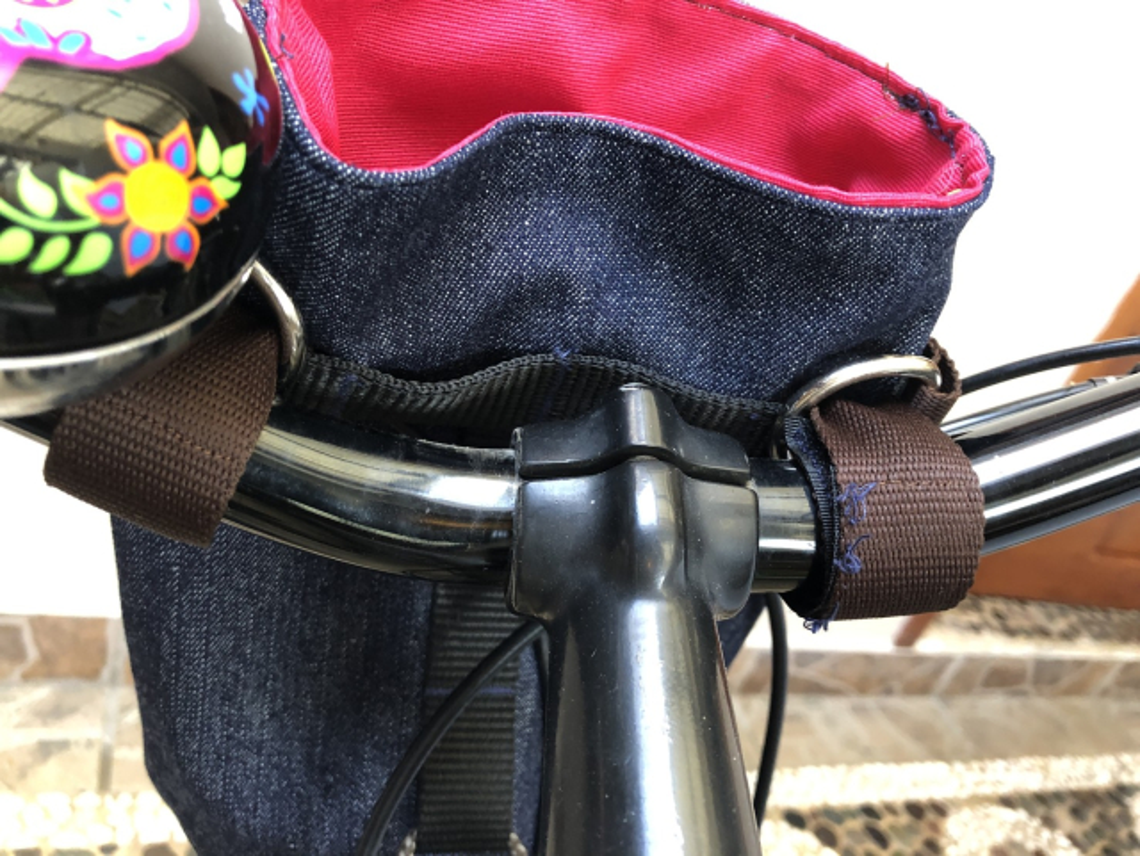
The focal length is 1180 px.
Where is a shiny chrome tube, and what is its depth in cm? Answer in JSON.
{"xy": [380, 499], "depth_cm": 20.3}
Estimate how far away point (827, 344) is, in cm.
23.7
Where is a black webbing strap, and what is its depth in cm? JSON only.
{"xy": [512, 397], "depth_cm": 24.2}
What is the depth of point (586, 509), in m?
0.201
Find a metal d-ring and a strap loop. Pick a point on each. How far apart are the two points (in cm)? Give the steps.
Metal d-ring: at (852, 379), depth ~ 23.6 cm
Strap loop: at (896, 506), depth ~ 21.6 cm
Offset across the image ~ 2.4 cm
Depth offset = 23.6 - 21.6 = 2.0 cm
Distance = sqrt(offset across the image**2 + depth offset**2) = sqrt(2.4**2 + 2.0**2) = 3.1 cm
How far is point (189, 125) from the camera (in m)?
0.156
